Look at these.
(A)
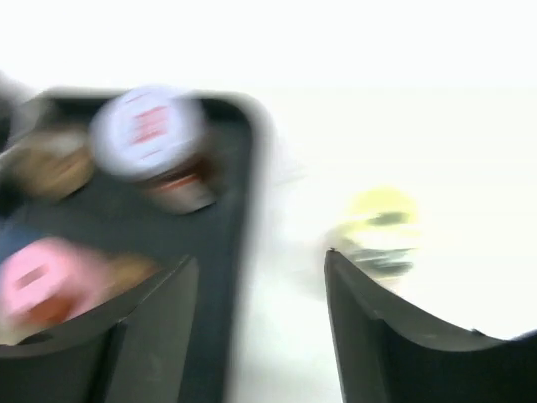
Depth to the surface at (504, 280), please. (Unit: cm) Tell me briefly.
Its depth is about 28.0 cm.
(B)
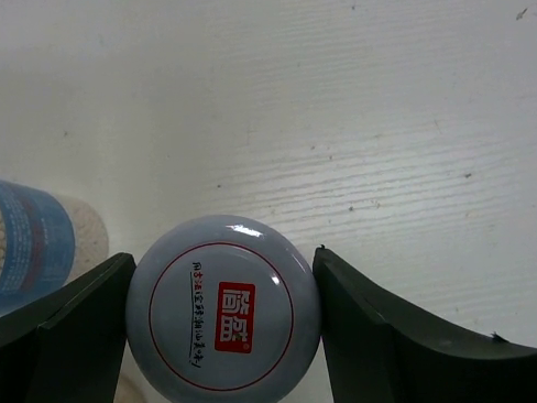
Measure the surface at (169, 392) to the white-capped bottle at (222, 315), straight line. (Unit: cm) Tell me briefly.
About 2.8 cm, straight-line.
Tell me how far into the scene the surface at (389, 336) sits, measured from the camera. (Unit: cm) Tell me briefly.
Depth: 7.8 cm.
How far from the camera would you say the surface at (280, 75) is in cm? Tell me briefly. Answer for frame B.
The surface at (280, 75) sits about 23.8 cm away.
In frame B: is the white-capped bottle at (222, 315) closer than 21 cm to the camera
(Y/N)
Y
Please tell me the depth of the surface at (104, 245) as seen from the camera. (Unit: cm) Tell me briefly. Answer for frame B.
Depth: 22.7 cm.
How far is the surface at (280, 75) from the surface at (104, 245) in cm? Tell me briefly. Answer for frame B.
About 13.3 cm, straight-line.
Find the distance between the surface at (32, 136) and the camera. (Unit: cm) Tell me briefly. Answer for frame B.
Somewhere near 24.0 cm.
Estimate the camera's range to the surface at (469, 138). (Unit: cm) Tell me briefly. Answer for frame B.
Its depth is about 23.0 cm.
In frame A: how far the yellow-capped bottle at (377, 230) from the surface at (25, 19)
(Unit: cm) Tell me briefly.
About 45.1 cm, straight-line.
